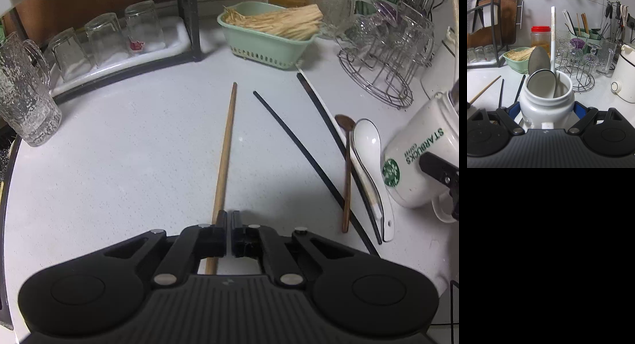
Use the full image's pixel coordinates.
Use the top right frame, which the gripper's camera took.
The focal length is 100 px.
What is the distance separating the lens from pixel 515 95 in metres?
0.268

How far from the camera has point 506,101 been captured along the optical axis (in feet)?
0.799

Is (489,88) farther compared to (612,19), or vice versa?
(612,19)

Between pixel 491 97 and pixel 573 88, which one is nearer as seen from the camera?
pixel 491 97

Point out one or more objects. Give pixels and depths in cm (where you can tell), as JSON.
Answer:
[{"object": "white mug", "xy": [546, 103], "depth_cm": 9.2}, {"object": "tall white chopstick", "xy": [552, 38]}]

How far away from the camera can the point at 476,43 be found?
0.366 metres

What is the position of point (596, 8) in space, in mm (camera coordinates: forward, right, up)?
(360, 259, 407)

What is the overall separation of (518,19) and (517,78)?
11.51 inches

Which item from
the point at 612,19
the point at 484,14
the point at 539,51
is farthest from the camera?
the point at 612,19

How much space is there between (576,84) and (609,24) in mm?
415

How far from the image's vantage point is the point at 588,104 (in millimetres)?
261

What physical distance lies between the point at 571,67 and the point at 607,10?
1.250ft

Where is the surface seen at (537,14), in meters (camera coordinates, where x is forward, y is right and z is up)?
(0.389, -0.064, 0.350)

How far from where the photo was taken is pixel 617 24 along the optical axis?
1.095 ft

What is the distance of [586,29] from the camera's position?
0.381 m

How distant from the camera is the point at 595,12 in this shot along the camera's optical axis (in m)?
0.375

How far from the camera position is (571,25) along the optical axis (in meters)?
0.347

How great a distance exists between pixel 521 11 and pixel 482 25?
0.194 meters
